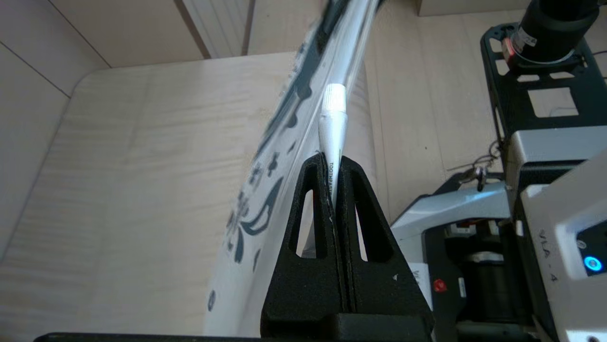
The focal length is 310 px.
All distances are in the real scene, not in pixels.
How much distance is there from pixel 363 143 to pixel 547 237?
270mm

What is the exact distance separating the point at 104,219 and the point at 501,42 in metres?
0.64

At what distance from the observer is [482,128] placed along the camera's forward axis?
3.764 feet

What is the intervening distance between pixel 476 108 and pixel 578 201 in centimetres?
99.3

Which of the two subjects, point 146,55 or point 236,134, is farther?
point 146,55

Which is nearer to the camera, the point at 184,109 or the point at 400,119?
the point at 184,109

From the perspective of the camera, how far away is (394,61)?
1306 mm

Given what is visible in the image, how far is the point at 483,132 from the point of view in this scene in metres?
1.14

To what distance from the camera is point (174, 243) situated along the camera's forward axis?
278mm

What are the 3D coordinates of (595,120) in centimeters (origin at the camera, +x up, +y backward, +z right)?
(7.9, -43.5, 41.7)

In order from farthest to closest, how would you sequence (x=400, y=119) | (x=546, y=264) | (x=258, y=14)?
(x=258, y=14), (x=400, y=119), (x=546, y=264)

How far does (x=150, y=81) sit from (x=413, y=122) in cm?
101.3

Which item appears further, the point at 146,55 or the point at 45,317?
the point at 146,55

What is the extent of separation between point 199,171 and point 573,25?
1.727 ft

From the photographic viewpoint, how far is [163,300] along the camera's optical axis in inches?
10.11

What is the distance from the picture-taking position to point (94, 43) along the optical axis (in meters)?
0.35

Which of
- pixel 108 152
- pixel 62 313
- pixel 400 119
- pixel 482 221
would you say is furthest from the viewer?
pixel 400 119

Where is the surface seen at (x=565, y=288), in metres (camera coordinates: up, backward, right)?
(-0.126, -0.344, 0.296)

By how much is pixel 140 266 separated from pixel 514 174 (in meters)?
0.49

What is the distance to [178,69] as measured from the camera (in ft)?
1.22

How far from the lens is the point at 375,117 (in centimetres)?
119.6

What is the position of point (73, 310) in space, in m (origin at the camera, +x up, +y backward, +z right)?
(-0.115, -0.262, -0.197)

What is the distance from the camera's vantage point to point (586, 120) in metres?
0.44
